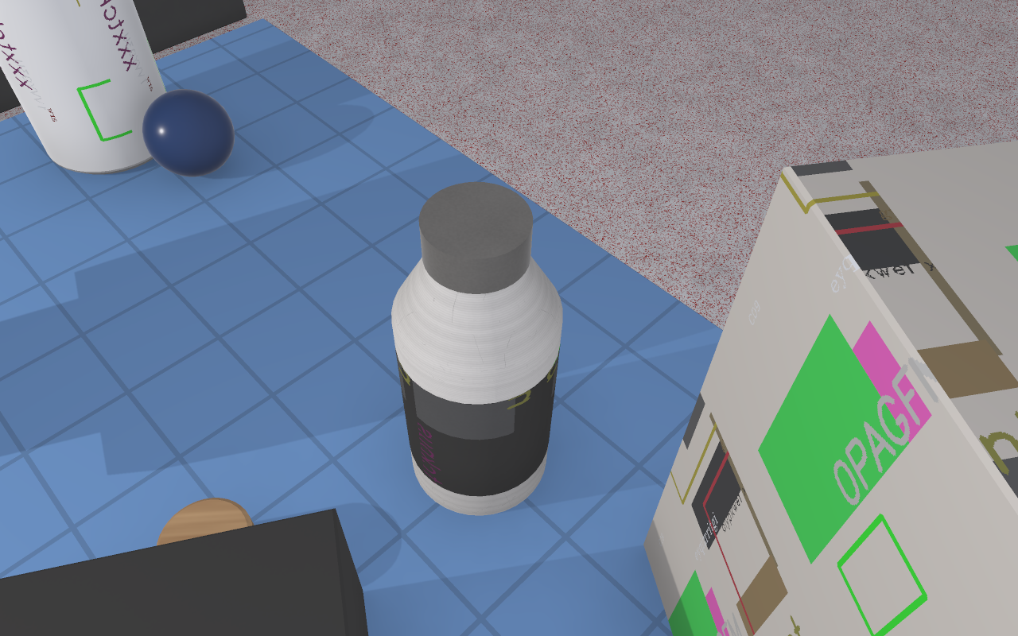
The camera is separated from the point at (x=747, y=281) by 6.4 inches.
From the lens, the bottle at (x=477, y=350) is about 8.2 inches away.
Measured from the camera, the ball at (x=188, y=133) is 14.3 inches away.
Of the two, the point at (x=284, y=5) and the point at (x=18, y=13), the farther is the point at (x=284, y=5).
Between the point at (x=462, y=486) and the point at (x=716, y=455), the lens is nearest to the point at (x=716, y=455).
